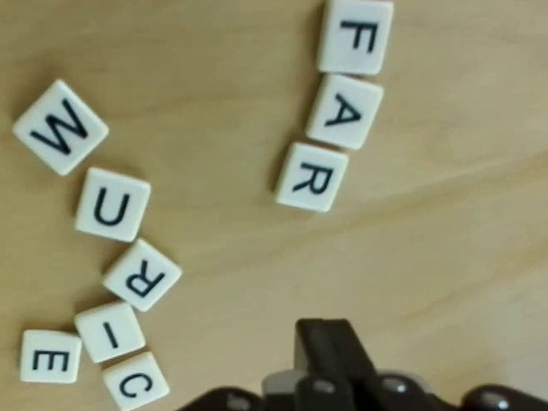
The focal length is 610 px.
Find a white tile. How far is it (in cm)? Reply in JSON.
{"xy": [58, 129], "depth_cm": 16.3}
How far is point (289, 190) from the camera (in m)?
0.188
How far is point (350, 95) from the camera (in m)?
0.176
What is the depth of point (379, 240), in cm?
20.9
